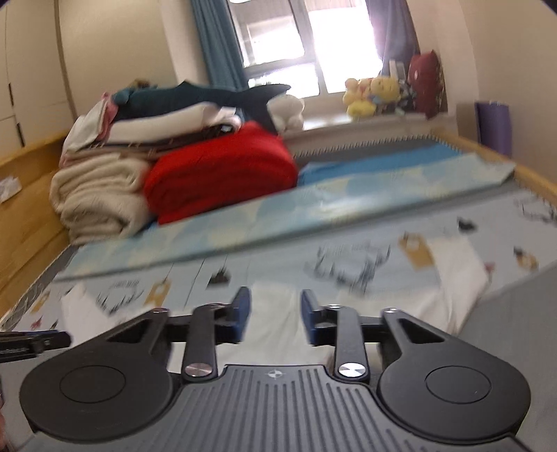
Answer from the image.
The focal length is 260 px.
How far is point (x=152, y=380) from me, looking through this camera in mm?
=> 50
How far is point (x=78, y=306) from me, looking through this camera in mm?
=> 633
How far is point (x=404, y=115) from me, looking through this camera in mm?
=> 1217
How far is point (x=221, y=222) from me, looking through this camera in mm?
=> 870
